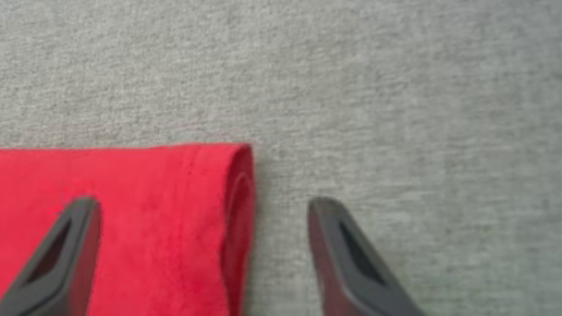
Quick sanity check: the spot at (352,158) more than 3 inches out from the camera? Answer: Yep.
Which is the closer of the two, the spot at (306,286) or the spot at (58,12)? Answer: The spot at (306,286).
the depth at the spot at (165,109) in inches? Answer: 6.7 inches.
Measured from the camera, is the spot at (29,137) farther than the spot at (395,165)? Answer: Yep.
Estimate depth: the spot at (203,218). Report lengths in inches. Answer: 5.5 inches.
